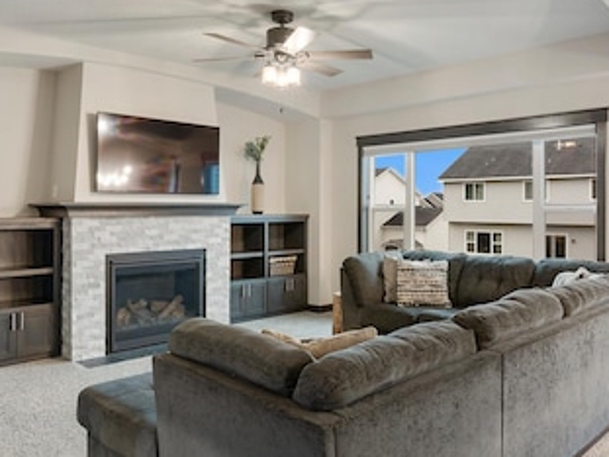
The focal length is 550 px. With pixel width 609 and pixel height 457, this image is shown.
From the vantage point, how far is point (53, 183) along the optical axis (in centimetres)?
545

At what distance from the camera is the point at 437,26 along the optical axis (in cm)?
431

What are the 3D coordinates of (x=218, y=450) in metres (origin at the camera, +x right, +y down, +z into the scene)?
(-0.28, 0.74, 1.88)

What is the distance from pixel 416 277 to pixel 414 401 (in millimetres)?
3347

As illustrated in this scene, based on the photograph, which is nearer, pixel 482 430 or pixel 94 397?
pixel 482 430

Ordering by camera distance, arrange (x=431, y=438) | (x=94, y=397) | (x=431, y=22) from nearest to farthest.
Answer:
(x=431, y=438), (x=94, y=397), (x=431, y=22)

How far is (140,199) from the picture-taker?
18.0ft

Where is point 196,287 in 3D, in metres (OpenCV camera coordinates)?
(-1.10, 0.61, 5.87)

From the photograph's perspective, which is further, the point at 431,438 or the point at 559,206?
the point at 559,206

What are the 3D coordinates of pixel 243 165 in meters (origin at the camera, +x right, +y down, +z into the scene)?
(-0.75, -0.81, 7.08)

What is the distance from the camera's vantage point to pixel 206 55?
5.32 m

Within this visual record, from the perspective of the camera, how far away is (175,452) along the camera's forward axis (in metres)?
2.12

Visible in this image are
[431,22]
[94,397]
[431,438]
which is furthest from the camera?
[431,22]

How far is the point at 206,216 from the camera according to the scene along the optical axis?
5.92 m

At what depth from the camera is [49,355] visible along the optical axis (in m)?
5.20

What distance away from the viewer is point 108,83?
207 inches

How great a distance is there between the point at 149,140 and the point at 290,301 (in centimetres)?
282

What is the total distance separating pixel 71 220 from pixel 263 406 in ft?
12.9

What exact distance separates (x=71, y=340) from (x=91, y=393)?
8.47 ft

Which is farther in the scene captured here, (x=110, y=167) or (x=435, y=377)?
(x=110, y=167)

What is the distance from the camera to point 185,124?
570 centimetres

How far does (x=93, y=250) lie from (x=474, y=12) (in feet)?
12.6

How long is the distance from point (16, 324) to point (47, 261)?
67 centimetres
